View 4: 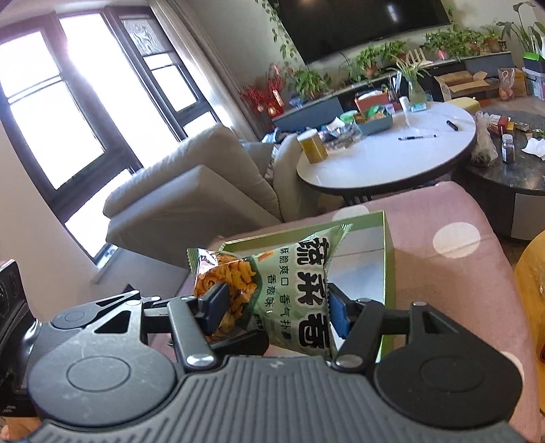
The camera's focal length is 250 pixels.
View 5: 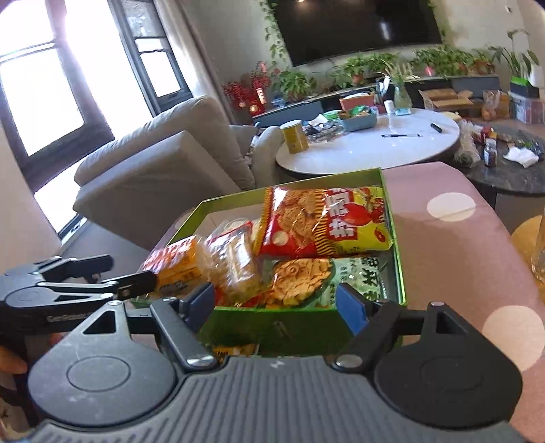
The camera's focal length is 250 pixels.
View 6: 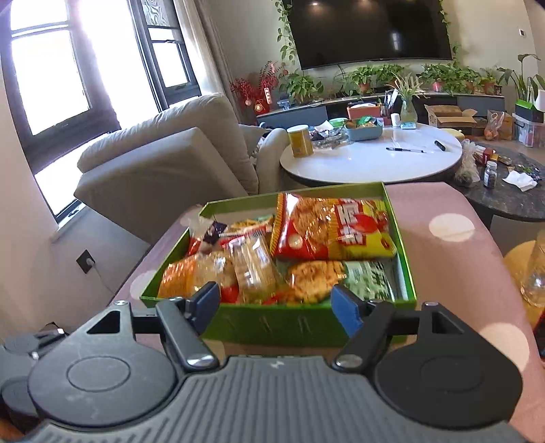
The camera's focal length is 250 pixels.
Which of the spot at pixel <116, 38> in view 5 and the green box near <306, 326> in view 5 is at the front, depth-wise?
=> the green box near <306, 326> in view 5
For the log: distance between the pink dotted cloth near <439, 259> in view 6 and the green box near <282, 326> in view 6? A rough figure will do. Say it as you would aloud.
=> twenty-one centimetres
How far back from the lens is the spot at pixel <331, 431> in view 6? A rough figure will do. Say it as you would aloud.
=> three centimetres
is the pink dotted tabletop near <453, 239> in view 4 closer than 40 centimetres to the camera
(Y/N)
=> Y
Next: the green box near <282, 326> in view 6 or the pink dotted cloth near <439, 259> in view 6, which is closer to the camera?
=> the green box
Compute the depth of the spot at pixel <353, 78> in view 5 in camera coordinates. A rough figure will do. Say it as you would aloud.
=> one hundred ninety-four centimetres
